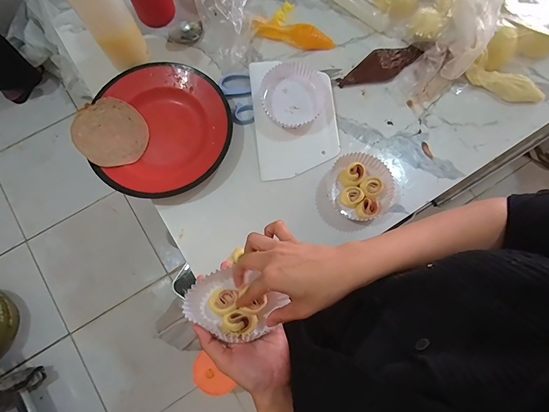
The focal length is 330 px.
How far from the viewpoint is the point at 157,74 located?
51.6cm

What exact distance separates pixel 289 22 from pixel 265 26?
46 mm

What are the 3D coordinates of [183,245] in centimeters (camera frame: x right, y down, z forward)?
(-13.3, 5.8, 48.8)

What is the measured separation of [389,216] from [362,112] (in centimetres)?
17.1

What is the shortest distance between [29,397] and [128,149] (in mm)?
1111

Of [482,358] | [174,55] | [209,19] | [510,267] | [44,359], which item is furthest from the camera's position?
[44,359]

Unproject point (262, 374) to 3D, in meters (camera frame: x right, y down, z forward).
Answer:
(-0.013, 0.177, 0.350)

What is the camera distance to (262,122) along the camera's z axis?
517mm

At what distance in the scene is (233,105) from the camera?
1.747 feet

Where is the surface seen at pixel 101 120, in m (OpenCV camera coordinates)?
(-0.260, -0.128, 0.501)

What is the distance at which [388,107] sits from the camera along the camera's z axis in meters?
0.538

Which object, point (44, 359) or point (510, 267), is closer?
point (510, 267)

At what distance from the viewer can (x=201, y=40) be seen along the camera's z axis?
1.826 feet

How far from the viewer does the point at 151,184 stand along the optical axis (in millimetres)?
480

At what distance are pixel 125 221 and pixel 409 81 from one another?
3.770ft

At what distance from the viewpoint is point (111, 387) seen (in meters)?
1.217

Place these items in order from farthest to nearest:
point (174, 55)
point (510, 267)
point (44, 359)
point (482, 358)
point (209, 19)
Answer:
point (44, 359) → point (174, 55) → point (209, 19) → point (510, 267) → point (482, 358)

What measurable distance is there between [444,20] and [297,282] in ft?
1.536

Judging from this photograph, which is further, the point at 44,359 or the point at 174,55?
the point at 44,359

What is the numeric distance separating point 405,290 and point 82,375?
1.345 meters

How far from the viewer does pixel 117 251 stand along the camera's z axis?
131.5 cm

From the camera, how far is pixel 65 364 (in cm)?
121.0

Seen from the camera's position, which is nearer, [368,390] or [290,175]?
[368,390]
